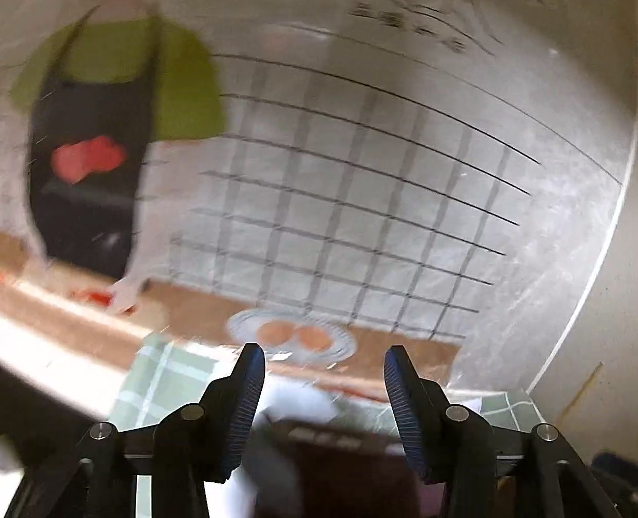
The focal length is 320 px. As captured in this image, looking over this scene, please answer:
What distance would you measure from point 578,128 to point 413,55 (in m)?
0.179

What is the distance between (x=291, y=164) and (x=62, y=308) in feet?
0.943

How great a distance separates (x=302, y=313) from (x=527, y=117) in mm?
262

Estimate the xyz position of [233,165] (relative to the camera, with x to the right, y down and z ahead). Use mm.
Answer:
(-64, -70, 224)

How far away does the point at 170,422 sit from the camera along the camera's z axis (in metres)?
0.069

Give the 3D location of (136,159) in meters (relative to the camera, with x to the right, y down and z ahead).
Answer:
(-0.148, -0.081, 0.218)

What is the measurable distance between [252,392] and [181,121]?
204mm

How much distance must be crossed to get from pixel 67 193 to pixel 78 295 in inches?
4.22

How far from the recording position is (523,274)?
0.263 m

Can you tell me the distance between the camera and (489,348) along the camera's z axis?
29.4cm

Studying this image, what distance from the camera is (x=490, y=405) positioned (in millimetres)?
304

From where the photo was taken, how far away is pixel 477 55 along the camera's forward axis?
19.1cm

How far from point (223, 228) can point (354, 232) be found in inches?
4.05

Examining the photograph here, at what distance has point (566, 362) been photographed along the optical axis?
27.7 centimetres

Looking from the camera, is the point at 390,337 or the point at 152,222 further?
the point at 390,337

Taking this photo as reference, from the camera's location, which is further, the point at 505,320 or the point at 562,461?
the point at 505,320

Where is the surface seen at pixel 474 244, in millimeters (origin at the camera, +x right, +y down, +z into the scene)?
(134, -13, 251)

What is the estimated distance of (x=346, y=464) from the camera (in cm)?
15.9

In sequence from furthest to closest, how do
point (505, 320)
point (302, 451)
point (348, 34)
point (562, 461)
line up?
1. point (505, 320)
2. point (348, 34)
3. point (302, 451)
4. point (562, 461)

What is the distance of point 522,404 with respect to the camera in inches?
11.69

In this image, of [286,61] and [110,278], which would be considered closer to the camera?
[286,61]

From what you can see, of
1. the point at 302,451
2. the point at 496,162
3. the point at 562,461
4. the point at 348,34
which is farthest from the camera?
the point at 496,162

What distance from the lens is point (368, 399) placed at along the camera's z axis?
0.283 m
